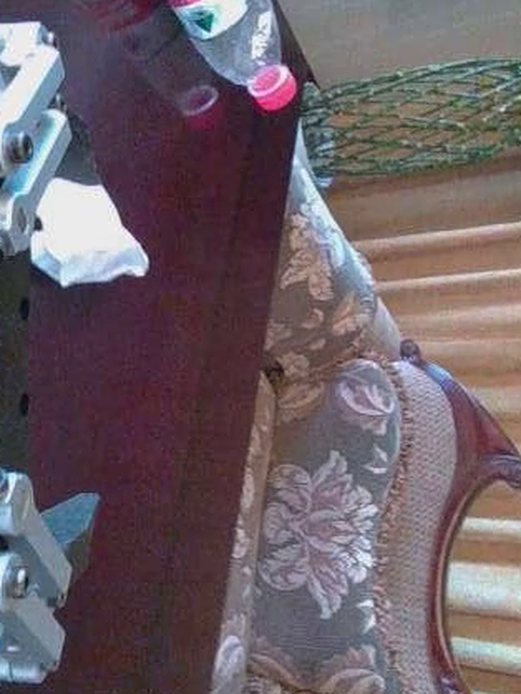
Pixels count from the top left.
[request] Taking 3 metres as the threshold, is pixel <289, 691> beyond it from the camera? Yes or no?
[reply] No.
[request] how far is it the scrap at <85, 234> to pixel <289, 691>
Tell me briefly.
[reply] My estimate is 1.216 metres.
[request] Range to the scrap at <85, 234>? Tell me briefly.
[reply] 0.286 metres from the camera.
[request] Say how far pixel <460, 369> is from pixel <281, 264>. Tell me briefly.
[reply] Roughly 1.290 metres in a straight line.
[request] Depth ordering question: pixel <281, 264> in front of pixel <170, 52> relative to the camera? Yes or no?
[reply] No.
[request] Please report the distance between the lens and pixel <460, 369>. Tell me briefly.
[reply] 2.274 metres or so.
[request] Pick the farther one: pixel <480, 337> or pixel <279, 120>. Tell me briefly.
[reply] The more distant is pixel <480, 337>.
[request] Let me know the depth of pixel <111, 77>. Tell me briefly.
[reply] That's 0.363 metres.
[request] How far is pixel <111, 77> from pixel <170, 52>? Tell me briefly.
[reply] About 0.076 metres, straight-line.
